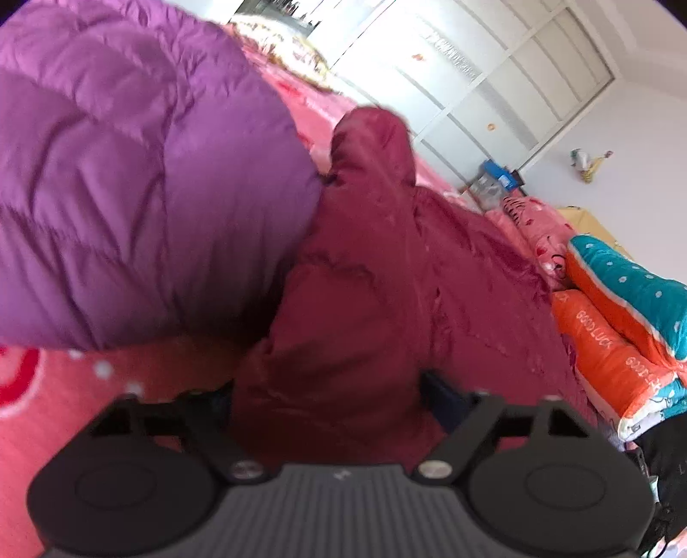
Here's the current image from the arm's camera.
110 cm — is point (569, 330) closer than that to the camera?
Yes.
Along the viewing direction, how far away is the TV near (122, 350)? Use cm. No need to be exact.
Not in view.
